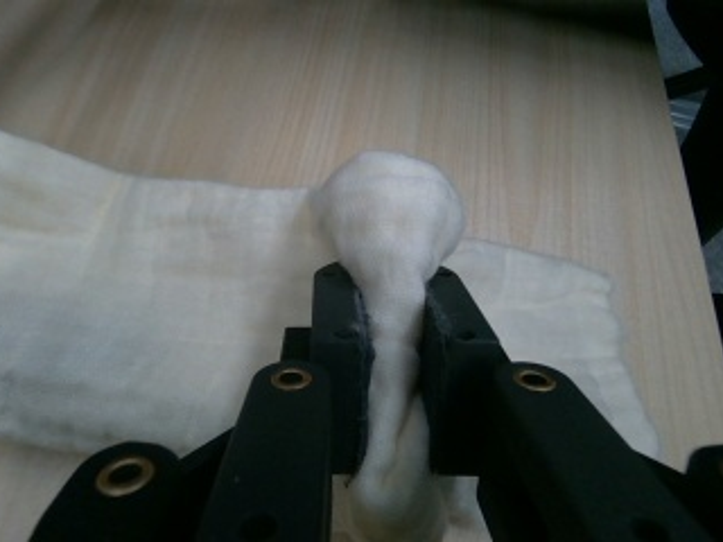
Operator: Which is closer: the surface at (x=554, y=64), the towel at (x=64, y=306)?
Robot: the towel at (x=64, y=306)
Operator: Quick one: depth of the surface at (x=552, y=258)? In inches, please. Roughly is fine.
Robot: roughly 6 inches
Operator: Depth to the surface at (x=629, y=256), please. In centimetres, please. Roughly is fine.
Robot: roughly 17 centimetres
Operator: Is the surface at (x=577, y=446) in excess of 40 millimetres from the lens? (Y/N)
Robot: Y
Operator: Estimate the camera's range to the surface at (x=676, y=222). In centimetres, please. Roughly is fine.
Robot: roughly 18 centimetres
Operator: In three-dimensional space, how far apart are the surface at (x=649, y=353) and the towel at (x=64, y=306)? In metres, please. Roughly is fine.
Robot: roughly 0.17 metres
